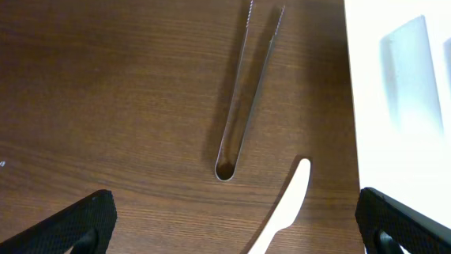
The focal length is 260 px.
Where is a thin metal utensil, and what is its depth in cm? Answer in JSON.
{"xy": [225, 178], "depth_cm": 28.1}
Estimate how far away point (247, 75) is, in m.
0.312
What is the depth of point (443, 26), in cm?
30.3
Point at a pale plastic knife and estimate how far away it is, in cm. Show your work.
Location: (287, 210)
Edge pixels: (277, 206), (295, 216)
Span in pixels = sqrt((295 - 277)**2 + (216 - 206)**2) = 21 px
Actual span ~ 2.2 cm
Depth = focal length * actual span / span in pixels = 260 * 2.2 / 21 = 27.2 cm
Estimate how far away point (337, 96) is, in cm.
30.9
